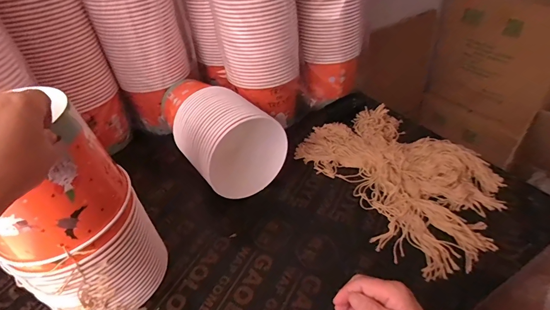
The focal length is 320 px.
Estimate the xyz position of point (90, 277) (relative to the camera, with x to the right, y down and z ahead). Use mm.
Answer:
(-223, 147, 385)

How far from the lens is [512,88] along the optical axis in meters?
1.22

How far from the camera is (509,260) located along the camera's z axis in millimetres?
472

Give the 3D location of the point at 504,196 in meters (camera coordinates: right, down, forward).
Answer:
(0.399, 0.072, 0.558)

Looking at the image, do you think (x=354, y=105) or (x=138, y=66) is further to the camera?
(x=354, y=105)

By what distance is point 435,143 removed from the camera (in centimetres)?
62.0

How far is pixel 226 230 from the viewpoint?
22.07 inches

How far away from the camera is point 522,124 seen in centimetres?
130.9

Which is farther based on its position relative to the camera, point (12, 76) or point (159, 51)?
point (159, 51)

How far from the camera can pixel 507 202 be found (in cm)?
55.0

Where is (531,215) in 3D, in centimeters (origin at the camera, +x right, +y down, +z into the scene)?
(41.9, 9.9, 52.5)

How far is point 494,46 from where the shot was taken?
44.83 inches

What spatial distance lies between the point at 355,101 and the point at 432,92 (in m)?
0.79

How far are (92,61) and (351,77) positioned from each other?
58.5 centimetres

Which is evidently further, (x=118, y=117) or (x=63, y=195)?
(x=118, y=117)

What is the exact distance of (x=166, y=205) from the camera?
63.0 centimetres

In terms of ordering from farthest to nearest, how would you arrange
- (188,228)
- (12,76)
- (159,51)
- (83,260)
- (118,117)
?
1. (118,117)
2. (159,51)
3. (188,228)
4. (12,76)
5. (83,260)

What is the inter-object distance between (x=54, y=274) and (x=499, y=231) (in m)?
0.62

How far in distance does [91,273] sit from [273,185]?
346 mm

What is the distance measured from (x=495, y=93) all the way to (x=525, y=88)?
101mm

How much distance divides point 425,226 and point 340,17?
44.9cm

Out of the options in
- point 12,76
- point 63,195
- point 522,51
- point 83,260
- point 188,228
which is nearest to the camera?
point 63,195

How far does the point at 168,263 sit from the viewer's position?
0.52 meters
